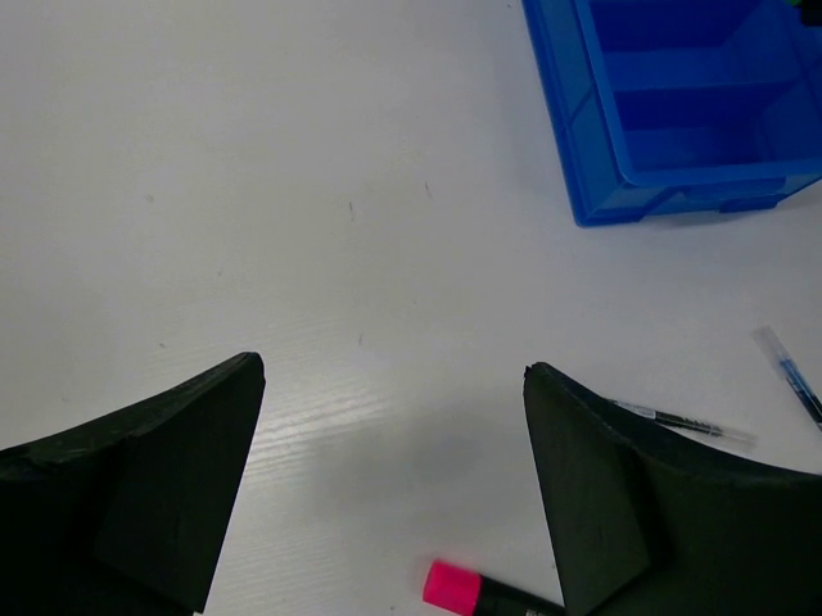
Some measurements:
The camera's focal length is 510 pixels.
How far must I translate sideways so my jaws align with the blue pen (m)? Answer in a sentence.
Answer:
In the left-right direction, the blue pen is displaced from the claw by 0.30m to the right.
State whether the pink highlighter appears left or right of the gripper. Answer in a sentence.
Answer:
To grasp the pink highlighter, the jaws have to slide right.
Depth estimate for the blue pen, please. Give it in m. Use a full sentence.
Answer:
The camera's distance to the blue pen comes out to 0.41m.
